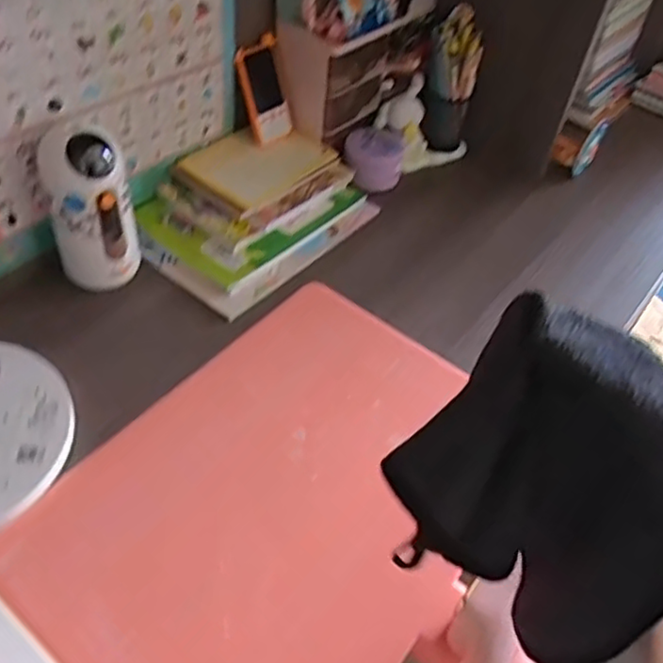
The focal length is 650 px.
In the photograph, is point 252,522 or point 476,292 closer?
point 252,522

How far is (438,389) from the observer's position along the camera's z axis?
2.225 ft

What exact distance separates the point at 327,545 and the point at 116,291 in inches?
15.42

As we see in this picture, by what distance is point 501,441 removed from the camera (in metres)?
0.331

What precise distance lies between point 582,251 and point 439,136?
572 millimetres

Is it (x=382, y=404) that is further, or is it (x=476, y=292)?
(x=476, y=292)

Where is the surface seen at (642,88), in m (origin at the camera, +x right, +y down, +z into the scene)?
(0.516, -0.402, 1.084)

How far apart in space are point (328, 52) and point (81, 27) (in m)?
0.289

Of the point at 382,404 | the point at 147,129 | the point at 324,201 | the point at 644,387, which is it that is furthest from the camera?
the point at 324,201

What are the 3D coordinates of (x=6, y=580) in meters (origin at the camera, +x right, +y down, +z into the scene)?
(-0.250, 0.191, 0.502)

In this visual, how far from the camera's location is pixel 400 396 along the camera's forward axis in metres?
0.670

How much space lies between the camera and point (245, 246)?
774mm

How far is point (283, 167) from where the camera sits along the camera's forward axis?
0.881 m

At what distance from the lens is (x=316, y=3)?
0.795 meters

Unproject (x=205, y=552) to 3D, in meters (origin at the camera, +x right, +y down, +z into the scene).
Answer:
(-0.106, 0.186, 0.551)

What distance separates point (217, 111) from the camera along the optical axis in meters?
0.819

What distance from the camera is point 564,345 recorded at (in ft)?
1.008

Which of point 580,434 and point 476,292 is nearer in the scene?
point 580,434

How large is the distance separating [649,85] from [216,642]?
3.453 feet

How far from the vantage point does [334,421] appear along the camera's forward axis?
0.643 m

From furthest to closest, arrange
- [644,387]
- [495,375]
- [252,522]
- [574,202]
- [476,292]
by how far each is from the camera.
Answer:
[476,292] → [574,202] → [252,522] → [495,375] → [644,387]

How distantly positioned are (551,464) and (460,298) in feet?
4.167

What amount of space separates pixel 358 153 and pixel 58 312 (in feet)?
1.395
